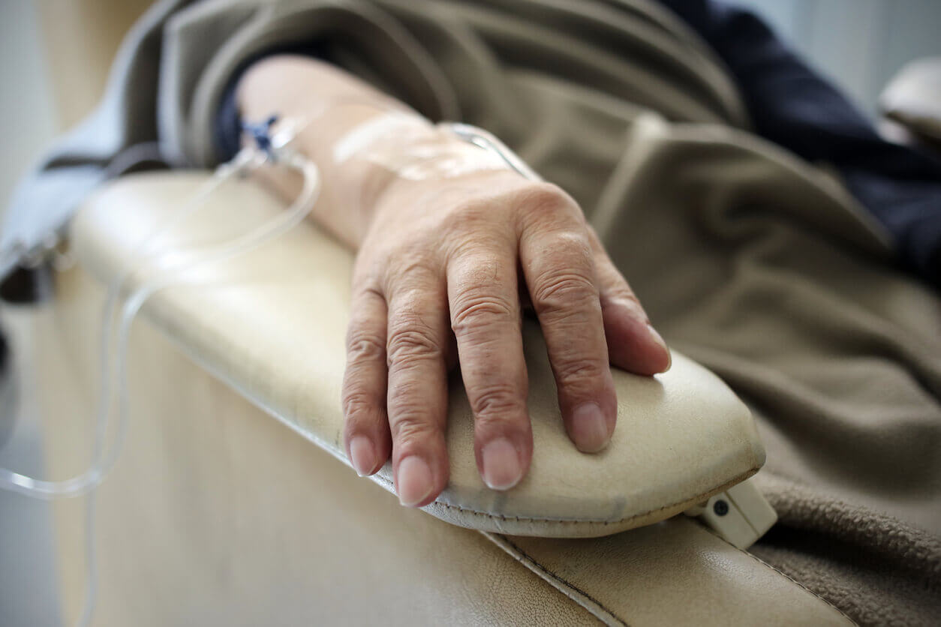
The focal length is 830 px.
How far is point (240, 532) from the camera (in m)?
0.484
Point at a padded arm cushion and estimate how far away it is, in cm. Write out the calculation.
Location: (307, 360)
Edges: (76, 229), (707, 496)
Size in pixels = sqrt((707 - 76)**2 + (496 - 229)**2) = 685 px
Actual size ~ 31.9 cm
Distance = focal length * actual size / size in pixels = 830 * 31.9 / 685 = 38.7 cm
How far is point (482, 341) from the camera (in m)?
0.343
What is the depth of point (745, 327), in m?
0.571
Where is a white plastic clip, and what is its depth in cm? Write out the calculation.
Location: (737, 514)
Edges: (684, 512), (777, 516)
Size in pixels = sqrt((777 - 684)**2 + (516 - 512)**2) = 93 px
Actual size ~ 4.1 cm
Distance = focal length * actual size / size in pixels = 830 * 4.1 / 93 = 36.6 cm
